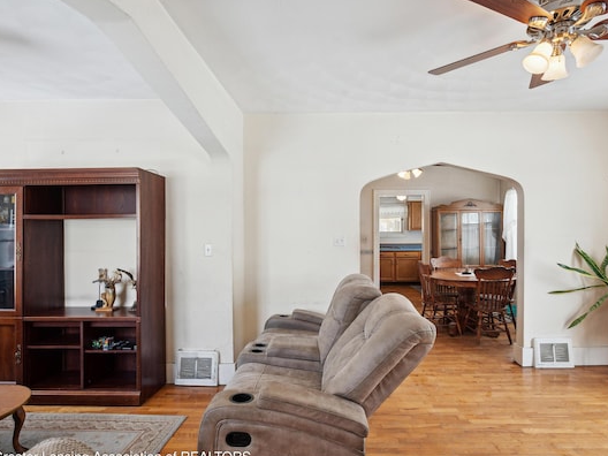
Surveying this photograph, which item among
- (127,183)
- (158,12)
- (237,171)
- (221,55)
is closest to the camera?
(158,12)

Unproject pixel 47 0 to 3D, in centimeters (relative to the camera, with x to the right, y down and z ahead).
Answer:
(-132, -118, 203)

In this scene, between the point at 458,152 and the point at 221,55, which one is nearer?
the point at 221,55

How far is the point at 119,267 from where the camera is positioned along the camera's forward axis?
3548mm

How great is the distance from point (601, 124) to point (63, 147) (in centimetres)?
526

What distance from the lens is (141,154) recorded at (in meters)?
3.58

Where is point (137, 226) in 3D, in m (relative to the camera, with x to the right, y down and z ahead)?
(-1.32, -0.01, 3.06)

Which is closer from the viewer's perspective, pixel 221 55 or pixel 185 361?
pixel 221 55

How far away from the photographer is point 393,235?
9692 mm

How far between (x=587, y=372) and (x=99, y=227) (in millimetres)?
4858

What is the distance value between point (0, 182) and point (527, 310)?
4.90 metres

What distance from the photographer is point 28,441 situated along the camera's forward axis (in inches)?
99.6

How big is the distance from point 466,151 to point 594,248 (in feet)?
5.38

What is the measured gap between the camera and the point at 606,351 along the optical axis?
3609mm

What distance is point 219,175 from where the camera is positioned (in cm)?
354

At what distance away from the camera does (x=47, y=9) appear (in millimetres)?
2119

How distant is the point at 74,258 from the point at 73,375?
1039 millimetres

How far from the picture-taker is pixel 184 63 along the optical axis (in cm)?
245

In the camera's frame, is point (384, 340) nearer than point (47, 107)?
Yes

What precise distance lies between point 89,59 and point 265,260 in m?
2.18

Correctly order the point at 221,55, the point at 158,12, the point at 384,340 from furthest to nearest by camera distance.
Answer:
the point at 221,55 > the point at 158,12 > the point at 384,340

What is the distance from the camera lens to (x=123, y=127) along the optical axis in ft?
11.7

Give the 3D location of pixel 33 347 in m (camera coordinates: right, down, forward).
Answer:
(-2.16, 0.96, 3.11)
